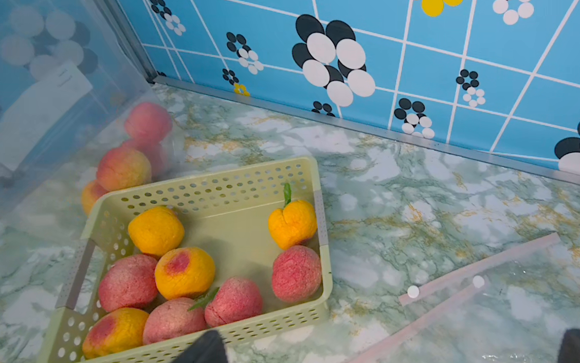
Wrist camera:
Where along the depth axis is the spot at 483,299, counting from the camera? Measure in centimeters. 43.0 cm
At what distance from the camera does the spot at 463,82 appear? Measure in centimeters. 51.2 cm
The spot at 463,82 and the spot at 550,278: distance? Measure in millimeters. 309 mm
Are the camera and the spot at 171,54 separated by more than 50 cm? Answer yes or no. yes
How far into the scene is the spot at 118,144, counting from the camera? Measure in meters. 0.605 m
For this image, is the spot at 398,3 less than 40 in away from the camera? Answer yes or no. yes
